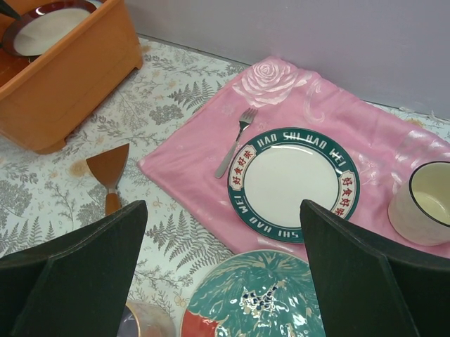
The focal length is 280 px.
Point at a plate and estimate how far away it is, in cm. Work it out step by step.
Pixel: (290, 165)
Endpoints: (236, 212), (346, 153)
Span in pixels = sqrt((346 - 236)**2 + (212 - 153)**2) = 125 px
Real span ~ 19.7 cm
Depth = focal length * real span / span in pixels = 280 * 19.7 / 125 = 44.1 cm
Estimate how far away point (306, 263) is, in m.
0.36
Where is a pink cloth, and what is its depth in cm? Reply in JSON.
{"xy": [387, 147], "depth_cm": 44.4}
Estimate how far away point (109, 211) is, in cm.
44.9
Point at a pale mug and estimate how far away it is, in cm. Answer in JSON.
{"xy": [419, 207], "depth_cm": 31.6}
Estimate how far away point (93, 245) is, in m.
0.09
